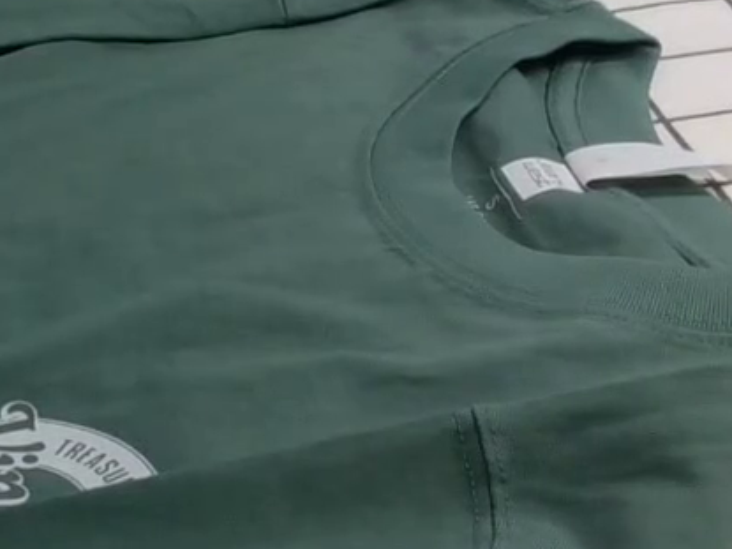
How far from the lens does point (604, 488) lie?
1.147 ft

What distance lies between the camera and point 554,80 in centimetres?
52.9

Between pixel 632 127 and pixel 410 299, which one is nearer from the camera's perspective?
pixel 410 299

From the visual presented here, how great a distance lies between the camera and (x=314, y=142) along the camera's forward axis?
1.642 ft

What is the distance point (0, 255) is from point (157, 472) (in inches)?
4.43

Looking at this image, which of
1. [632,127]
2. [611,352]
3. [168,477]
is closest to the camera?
[168,477]

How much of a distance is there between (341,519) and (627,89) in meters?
0.22

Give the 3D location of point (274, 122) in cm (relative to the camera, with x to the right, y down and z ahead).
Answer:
(-2.9, -4.8, 51.3)

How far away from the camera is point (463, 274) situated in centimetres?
43.4

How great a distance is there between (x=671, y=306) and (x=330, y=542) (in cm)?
12.4

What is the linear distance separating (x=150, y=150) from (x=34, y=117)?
4.9cm

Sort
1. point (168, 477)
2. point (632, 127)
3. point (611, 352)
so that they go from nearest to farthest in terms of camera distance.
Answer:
point (168, 477) < point (611, 352) < point (632, 127)

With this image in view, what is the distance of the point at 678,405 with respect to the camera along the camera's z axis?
370 millimetres

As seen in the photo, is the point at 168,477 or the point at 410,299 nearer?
the point at 168,477

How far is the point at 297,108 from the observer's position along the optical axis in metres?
0.52

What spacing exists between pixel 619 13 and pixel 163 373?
0.25 meters

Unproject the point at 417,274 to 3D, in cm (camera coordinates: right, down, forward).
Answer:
(1.3, 0.0, 43.5)

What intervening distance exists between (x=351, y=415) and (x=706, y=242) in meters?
0.12

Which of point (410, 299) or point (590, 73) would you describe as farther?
point (590, 73)

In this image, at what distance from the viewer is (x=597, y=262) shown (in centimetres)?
43.6

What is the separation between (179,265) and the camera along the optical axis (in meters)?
0.44

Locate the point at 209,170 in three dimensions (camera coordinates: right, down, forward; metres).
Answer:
(-0.048, -0.032, 0.489)

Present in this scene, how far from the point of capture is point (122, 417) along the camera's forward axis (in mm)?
382
